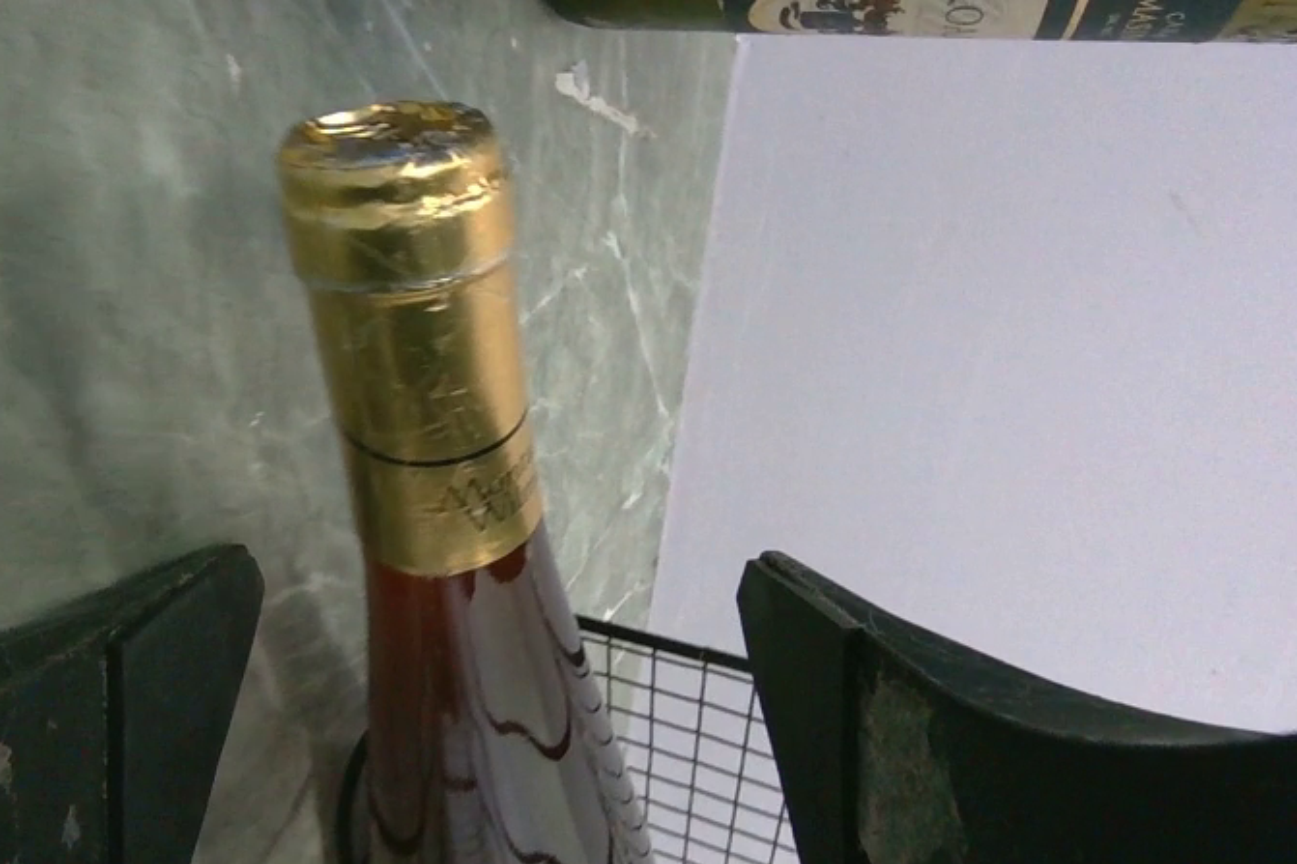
Comparing the bottle @ (x=511, y=835) with the gold foil @ (x=397, y=211), the object at greater depth is the bottle.
The real width of the gold foil @ (x=397, y=211) is roughly 0.027 metres.
The maximum extent of the gold foil @ (x=397, y=211) is roughly 0.065 metres.
